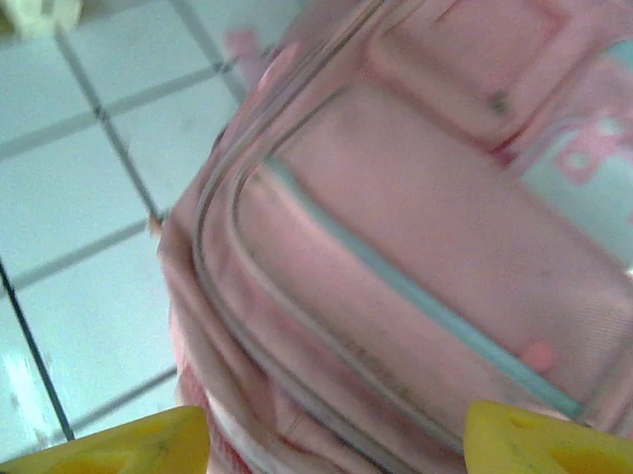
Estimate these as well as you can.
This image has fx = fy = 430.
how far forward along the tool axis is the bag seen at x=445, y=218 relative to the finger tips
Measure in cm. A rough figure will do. 17 cm
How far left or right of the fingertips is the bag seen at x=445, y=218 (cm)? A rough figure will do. 7 cm to the right
